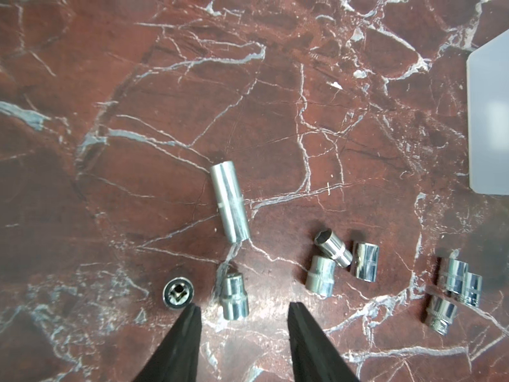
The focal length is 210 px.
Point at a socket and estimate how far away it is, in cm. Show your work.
Pixel: (366, 261)
Opposite edges: (354, 261), (377, 263)
Size in the image = sqrt((377 - 354)^2 + (263 - 261)^2) = 23 px
True size: about 1.6 cm
Depth = focal length * true size / size in the image = 210 * 1.6 / 23 = 14.6 cm
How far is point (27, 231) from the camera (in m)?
0.12
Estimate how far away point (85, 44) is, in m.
0.13
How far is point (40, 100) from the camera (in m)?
0.12
